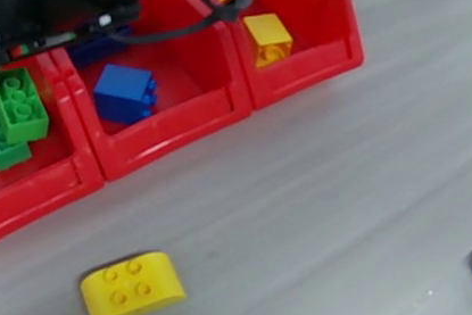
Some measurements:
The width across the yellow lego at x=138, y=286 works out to 0.035 m.
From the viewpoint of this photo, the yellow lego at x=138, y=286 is 0.287 m away.
